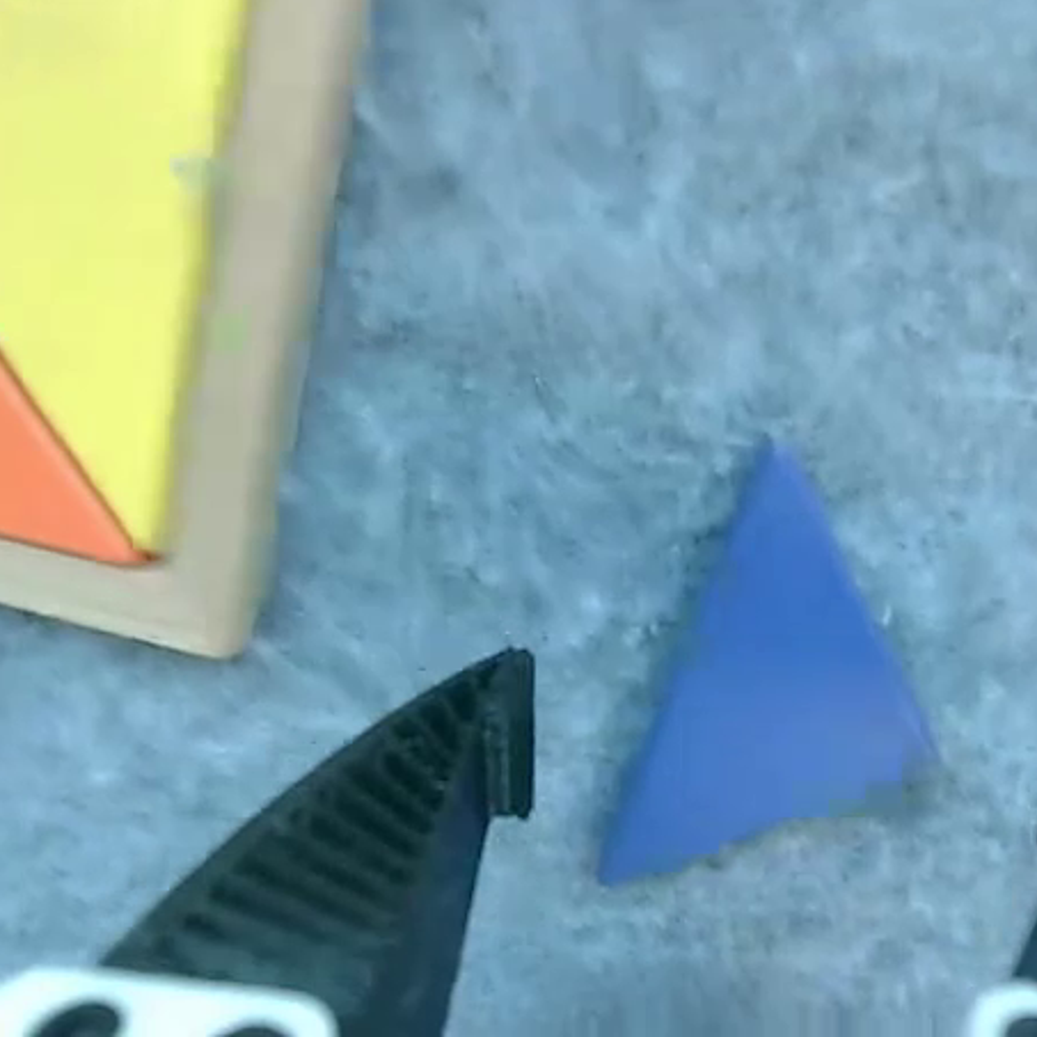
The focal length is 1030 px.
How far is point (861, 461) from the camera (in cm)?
12.8
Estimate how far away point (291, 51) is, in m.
0.117
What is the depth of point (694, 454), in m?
0.130
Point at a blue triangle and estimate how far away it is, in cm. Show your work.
Position in the image: (788, 717)
Opposite edges: (677, 659), (931, 757)
Size in pixels = √((931 − 677)² + (757 − 659)²) = 272 px
Real size ≈ 3.4 cm
Depth = focal length × real size ÷ size in pixels = 1030 × 3.4 ÷ 272 = 12.9 cm
